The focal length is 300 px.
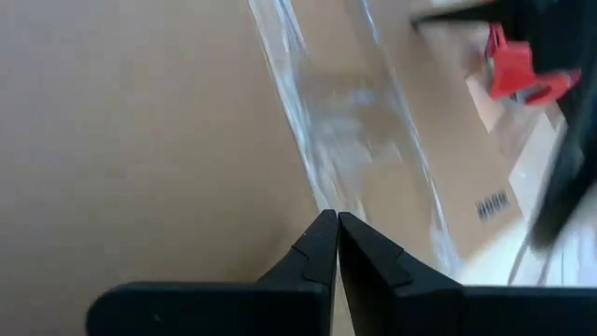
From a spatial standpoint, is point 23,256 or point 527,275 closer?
point 23,256

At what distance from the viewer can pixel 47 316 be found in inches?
3.06

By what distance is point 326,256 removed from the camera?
7.0 centimetres

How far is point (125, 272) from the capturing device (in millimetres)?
89

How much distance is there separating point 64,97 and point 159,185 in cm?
3.8

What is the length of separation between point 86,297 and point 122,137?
0.048 meters

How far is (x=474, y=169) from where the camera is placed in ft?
0.750

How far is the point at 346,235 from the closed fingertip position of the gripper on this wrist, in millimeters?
24

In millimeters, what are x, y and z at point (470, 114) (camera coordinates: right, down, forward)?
(141, -47, 250)

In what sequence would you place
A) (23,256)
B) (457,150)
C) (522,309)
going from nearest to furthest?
(522,309) → (23,256) → (457,150)

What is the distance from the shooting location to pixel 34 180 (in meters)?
0.083

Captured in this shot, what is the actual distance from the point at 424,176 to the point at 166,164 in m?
0.149

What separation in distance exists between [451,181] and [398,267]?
164 mm

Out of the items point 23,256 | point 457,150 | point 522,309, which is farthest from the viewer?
point 457,150

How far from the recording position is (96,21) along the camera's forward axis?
0.101 meters

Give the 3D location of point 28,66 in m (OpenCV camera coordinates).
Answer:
(-0.081, -0.031, 0.088)

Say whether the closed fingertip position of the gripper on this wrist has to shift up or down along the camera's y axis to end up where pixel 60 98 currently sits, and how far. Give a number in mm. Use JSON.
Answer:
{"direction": "up", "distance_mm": 41}

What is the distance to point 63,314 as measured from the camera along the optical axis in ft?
0.262

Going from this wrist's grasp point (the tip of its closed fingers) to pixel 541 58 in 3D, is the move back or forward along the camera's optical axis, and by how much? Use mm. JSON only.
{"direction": "forward", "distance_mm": 52}

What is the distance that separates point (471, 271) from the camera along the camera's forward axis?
0.621ft

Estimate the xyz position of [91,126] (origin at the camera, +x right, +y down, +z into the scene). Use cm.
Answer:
(-6.5, -1.4, 9.3)

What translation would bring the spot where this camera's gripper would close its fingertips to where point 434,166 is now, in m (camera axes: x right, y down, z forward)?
(0.077, -0.022, 0.087)

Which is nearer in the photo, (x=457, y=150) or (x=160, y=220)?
(x=160, y=220)

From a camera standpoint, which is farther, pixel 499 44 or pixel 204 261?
pixel 499 44

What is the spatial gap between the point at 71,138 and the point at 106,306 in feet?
0.247

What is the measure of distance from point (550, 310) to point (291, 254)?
48 millimetres

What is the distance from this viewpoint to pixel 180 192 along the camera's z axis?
0.327 ft
